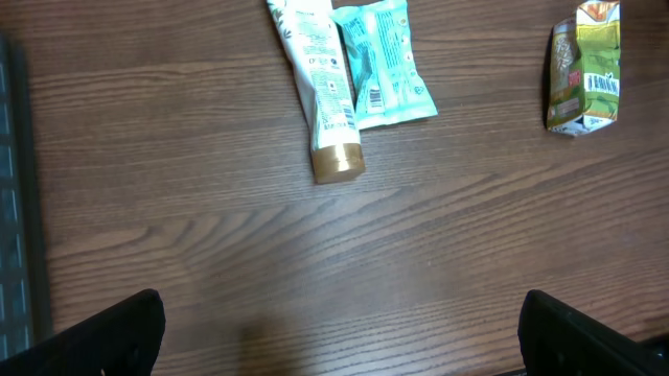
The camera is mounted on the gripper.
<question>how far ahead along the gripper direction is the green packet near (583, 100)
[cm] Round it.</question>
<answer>About 27 cm along the axis.</answer>
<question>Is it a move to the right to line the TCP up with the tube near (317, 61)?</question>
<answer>No</answer>
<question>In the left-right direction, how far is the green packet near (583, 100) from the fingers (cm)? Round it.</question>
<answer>Estimate: 25 cm right.</answer>
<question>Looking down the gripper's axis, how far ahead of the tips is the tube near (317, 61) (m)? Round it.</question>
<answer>Roughly 0.27 m.</answer>
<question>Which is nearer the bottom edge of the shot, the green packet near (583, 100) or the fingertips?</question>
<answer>The fingertips are nearer the bottom of the shot than the green packet near (583, 100).</answer>
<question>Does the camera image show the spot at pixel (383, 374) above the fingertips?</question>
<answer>No.</answer>
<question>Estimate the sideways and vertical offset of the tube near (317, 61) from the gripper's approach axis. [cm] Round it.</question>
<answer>The gripper should go 2 cm left and 4 cm up.</answer>
